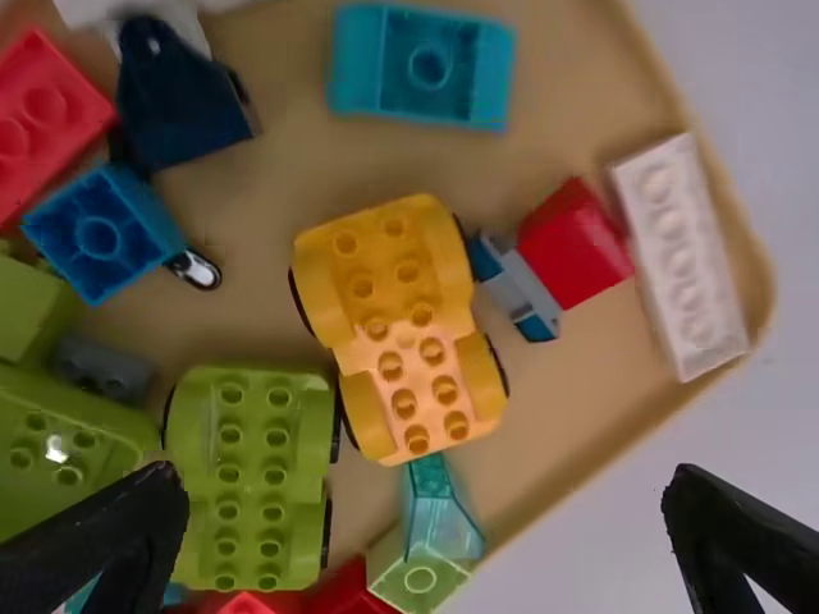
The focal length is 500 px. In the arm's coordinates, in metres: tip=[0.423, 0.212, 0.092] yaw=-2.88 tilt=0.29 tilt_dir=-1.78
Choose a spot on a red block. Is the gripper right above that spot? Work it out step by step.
Red block: at (570, 242)
Spot straight below the gripper: (390, 361)
Gap right in the picture ≈ 0.063 m
Gap up in the picture ≈ 0.042 m
Picture right, in the arm's axes = (cos(yaw), sin(yaw)) = (cos(-2.88), sin(-2.88)) = (-0.966, -0.259)
Picture up, in the arm's axes = (-sin(yaw), cos(yaw)) = (0.259, -0.966)
Move = gap right × picture right + gap up × picture up = 0.063 × (-0.966, -0.259) + 0.042 × (0.259, -0.966) = (-0.050, -0.057) m
New position = tip + move = (0.423, 0.212) + (-0.050, -0.057) = (0.373, 0.155) m
Distance to move = √((-0.050)² + (-0.057)²) = 0.076 m
Lined up (within 0.02 m)? 0.076 ≥ 0.02, so no
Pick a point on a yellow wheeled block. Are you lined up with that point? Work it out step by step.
Yellow wheeled block: at (381, 275)
Spot straight below the gripper: (390, 361)
Gap right in the picture ≈ -0.002 m
Gap up in the picture ≈ 0.032 m
Picture right, in the arm's axes = (cos(yaw), sin(yaw)) = (cos(-2.88), sin(-2.88)) = (-0.966, -0.259)
Picture up, in the arm's axes = (-sin(yaw), cos(yaw)) = (0.259, -0.966)
Move = gap right × picture right + gap up × picture up = -0.002 × (-0.966, -0.259) + 0.032 × (0.259, -0.966) = (0.010, -0.030) m
New position = tip + move = (0.423, 0.212) + (0.010, -0.030) = (0.433, 0.182) m
Distance to move = √(0.010² + (-0.030)²) = 0.032 m
Lined up (within 0.02 m)? 0.032 ≥ 0.02, so no
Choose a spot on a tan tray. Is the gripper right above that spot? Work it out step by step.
Tan tray: at (595, 96)
Spot straight below the gripper: (390, 361)
Gap right in the picture ≈ 0.080 m
Gap up in the picture ≈ 0.094 m
Picture right, in the arm's axes = (cos(yaw), sin(yaw)) = (cos(-2.88), sin(-2.88)) = (-0.966, -0.259)
Picture up, in the arm's axes = (-sin(yaw), cos(yaw)) = (0.259, -0.966)
Move = gap right × picture right + gap up × picture up = 0.080 × (-0.966, -0.259) + 0.094 × (0.259, -0.966) = (-0.053, -0.112) m
New position = tip + move = (0.423, 0.212) + (-0.053, -0.112) = (0.370, 0.100) m
Distance to move = √((-0.053)² + (-0.112)²) = 0.124 m
Lined up (within 0.02 m)? 0.124 ≥ 0.02, so no
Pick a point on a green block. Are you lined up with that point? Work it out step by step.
Green block: at (248, 435)
Spot straight below the gripper: (390, 361)
Gap right in the picture ≈ -0.052 m
Gap up in the picture ≈ -0.027 m
Picture right, in the arm's axes = (cos(yaw), sin(yaw)) = (cos(-2.88), sin(-2.88)) = (-0.966, -0.259)
Picture up, in the arm's axes = (-sin(yaw), cos(yaw)) = (0.259, -0.966)
Move = gap right × picture right + gap up × picture up = -0.052 × (-0.966, -0.259) + (-0.027) × (0.259, -0.966) = (0.043, 0.040) m
New position = tip + move = (0.423, 0.212) + (0.043, 0.040) = (0.466, 0.252) m
Distance to move = √(0.043² + 0.040²) = 0.059 m
Lined up (within 0.02 m)? 0.059 ≥ 0.02, so no
